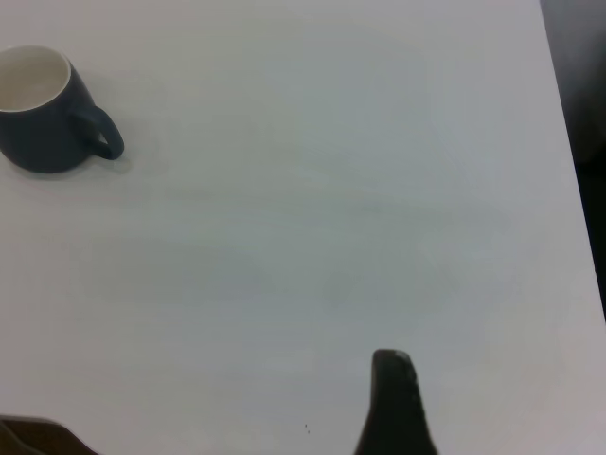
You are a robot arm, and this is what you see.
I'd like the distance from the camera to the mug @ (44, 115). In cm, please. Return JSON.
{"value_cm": 49.0}
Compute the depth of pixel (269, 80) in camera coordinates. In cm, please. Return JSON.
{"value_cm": 62.1}
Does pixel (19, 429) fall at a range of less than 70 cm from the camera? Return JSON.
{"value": true}
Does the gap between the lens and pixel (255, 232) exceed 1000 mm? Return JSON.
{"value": false}
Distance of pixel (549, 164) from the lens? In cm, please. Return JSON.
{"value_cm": 57.2}
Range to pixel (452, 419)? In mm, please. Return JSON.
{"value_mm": 454}
